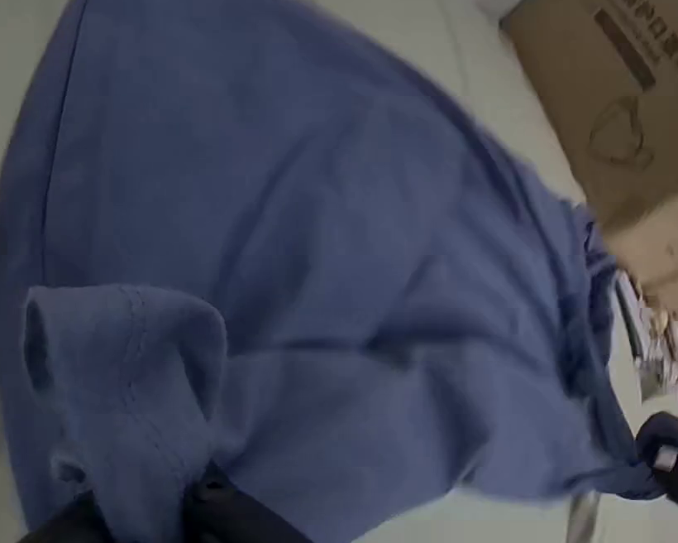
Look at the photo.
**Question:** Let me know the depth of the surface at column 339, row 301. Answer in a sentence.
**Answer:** In this image, the depth of the surface at column 339, row 301 is roughly 22.1 centimeters.

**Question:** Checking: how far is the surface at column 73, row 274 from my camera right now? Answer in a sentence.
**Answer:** The surface at column 73, row 274 lies at roughly 14.0 centimeters from the camera.

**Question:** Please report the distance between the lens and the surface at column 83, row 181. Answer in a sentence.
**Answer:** The camera is separated from the surface at column 83, row 181 by 15.5 centimeters.

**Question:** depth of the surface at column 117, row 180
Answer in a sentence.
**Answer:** The image puts the surface at column 117, row 180 at a depth of 16.5 centimeters.

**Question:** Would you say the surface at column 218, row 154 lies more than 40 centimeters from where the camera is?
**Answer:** nope

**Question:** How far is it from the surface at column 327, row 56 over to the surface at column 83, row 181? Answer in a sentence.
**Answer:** Between the surface at column 327, row 56 and the surface at column 83, row 181, the distance is 21.0 centimeters.

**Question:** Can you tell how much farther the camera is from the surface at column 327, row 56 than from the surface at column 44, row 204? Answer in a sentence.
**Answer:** Depth-wise, the surface at column 327, row 56 exceeds the surface at column 44, row 204 by 16.5 centimeters.

